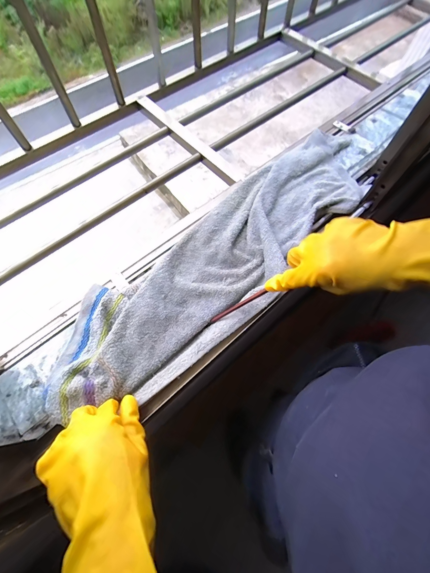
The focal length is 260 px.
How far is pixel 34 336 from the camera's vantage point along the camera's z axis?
0.39 m

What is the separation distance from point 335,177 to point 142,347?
0.46 meters

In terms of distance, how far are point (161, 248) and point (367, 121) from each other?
20.77 inches

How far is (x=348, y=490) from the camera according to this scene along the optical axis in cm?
18.2

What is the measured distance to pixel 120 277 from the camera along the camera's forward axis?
42.4cm

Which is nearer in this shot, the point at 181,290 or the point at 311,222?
the point at 181,290

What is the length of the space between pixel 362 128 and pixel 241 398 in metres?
1.21

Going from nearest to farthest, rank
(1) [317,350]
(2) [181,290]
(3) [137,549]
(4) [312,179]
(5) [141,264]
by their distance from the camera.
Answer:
(3) [137,549]
(2) [181,290]
(5) [141,264]
(4) [312,179]
(1) [317,350]

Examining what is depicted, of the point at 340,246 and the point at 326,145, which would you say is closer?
the point at 340,246

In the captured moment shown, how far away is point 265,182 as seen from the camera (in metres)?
0.48

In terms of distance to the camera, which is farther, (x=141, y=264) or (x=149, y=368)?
(x=141, y=264)

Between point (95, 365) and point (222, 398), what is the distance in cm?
111.5

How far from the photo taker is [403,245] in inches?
9.99

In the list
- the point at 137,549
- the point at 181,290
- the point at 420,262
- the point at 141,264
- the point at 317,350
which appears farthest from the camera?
the point at 317,350

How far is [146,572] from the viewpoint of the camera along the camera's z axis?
0.672ft

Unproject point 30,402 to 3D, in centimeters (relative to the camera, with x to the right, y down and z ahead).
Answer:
(-24.2, 15.2, 34.4)

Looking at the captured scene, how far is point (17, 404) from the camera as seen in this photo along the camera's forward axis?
0.34 meters

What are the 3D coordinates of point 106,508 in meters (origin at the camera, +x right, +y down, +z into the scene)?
(-0.090, 0.186, 0.220)

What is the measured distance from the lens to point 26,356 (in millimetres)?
369

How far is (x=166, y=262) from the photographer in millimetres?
404

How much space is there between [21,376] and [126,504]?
0.24 meters

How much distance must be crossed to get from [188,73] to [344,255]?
716 millimetres

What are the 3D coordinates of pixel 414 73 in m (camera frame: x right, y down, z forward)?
(0.547, -0.584, 0.720)
